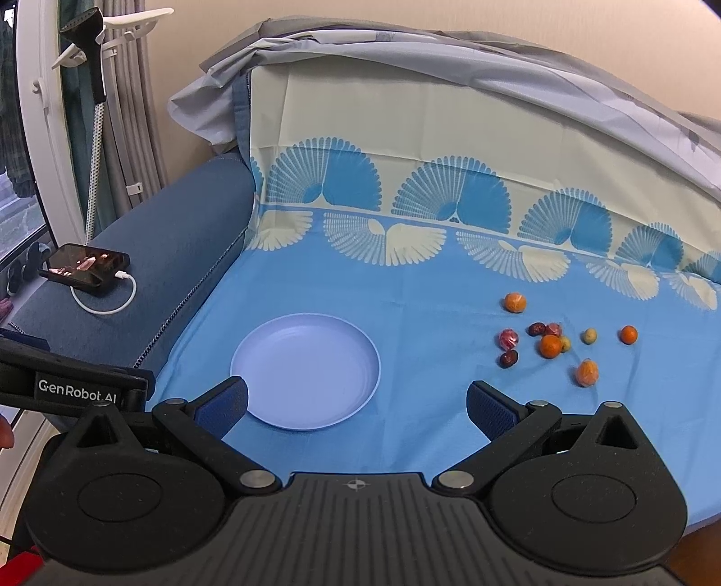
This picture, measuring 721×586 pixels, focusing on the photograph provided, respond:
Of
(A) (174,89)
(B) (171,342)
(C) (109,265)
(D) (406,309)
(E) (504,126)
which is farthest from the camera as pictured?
(A) (174,89)

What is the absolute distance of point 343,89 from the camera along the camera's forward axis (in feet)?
2.067

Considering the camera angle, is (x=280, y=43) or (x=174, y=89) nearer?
(x=280, y=43)

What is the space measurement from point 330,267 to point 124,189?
69.1cm

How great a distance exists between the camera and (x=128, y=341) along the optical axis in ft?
1.218

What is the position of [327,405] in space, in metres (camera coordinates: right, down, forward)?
(-0.038, 0.130, 0.410)

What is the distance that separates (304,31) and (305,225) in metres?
0.481

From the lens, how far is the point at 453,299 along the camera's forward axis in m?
0.584

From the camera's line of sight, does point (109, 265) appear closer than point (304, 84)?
Yes

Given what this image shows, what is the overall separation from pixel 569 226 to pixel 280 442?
30.43 inches

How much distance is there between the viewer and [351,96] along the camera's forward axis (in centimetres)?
63.7

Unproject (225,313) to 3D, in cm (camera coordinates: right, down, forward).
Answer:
(-22.3, 1.9, 53.7)

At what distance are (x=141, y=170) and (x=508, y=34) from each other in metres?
1.145

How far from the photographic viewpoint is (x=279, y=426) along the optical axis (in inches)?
14.69

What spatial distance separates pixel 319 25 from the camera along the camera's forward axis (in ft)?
1.901

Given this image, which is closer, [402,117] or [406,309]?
[406,309]

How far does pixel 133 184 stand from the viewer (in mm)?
753

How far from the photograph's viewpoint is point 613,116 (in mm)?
527

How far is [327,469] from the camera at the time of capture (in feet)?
1.133

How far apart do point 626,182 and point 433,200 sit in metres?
0.516

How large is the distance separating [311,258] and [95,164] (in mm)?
618

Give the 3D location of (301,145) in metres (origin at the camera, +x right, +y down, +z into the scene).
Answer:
(-0.127, -0.350, 0.690)

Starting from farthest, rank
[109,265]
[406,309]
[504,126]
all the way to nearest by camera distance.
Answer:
[504,126]
[406,309]
[109,265]
